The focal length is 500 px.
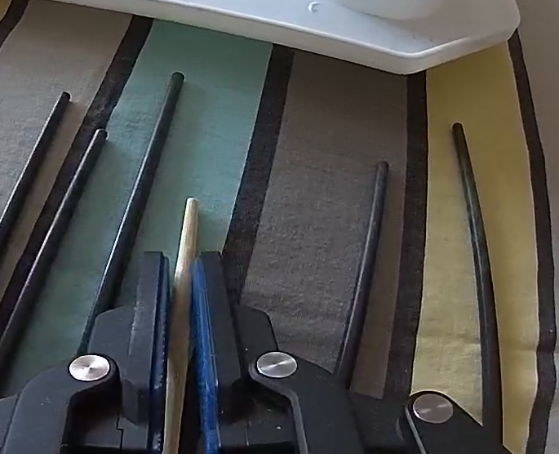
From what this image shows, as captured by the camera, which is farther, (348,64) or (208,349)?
(348,64)

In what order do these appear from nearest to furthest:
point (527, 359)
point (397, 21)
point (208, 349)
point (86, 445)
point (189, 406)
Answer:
point (86, 445), point (208, 349), point (189, 406), point (527, 359), point (397, 21)

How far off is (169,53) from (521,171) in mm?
134

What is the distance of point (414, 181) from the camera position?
6.24 inches

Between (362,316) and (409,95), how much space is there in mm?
83

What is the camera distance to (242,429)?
0.075m

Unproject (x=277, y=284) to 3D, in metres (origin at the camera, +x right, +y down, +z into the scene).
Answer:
(0.000, 0.015, 0.136)

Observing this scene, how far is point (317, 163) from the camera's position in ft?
0.505

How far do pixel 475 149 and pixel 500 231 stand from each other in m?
0.032

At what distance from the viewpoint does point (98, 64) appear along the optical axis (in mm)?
155

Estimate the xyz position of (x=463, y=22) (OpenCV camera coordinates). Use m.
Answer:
(0.073, -0.073, 0.170)

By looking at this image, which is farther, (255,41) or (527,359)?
(255,41)

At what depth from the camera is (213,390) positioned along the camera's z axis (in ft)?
0.264

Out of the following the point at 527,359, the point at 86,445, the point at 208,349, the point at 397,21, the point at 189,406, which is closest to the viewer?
the point at 86,445

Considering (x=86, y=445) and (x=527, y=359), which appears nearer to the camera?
(x=86, y=445)

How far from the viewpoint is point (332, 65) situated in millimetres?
172

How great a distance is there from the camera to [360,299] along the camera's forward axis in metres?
0.138

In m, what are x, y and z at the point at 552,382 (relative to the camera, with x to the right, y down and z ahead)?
(0.088, 0.052, 0.138)

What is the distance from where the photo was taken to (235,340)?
3.58 inches

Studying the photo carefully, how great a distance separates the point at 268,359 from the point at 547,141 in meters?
0.154

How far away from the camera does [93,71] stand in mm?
153

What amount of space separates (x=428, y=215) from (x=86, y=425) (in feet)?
0.387

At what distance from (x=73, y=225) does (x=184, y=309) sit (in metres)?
0.039
